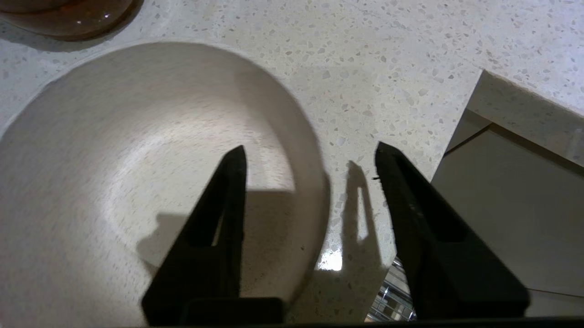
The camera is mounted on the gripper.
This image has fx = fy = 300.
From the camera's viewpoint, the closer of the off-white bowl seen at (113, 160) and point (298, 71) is the off-white bowl seen at (113, 160).
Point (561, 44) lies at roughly two hundred two millimetres from the camera.
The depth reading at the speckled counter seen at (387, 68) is one hundred ninety-three millimetres.
